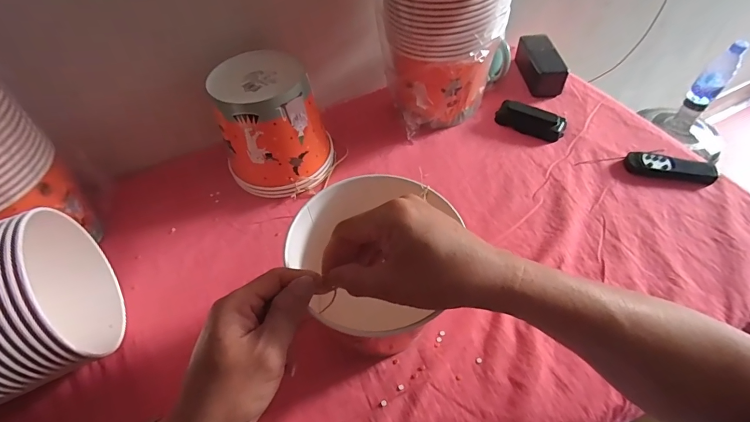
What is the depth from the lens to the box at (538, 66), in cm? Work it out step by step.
Opposite edges: (523, 35), (554, 97)
Real size parallel to the image plane ≈ 12.5 cm
Size in the image = √((554 - 523)² + (97 - 35)²) = 69 px
Focal length ≈ 380 px
Distance from the camera = focal length · real size / size in the image = 380 · 12.5 / 69 = 68.8 cm
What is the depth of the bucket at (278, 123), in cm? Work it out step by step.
Opposite edges: (248, 51), (290, 196)
Real size parallel to the image plane ≈ 21.7 cm
Size in the image = √((290 - 248)² + (196 - 51)²) = 151 px
Distance from the camera = focal length · real size / size in the image = 380 · 21.7 / 151 = 54.6 cm
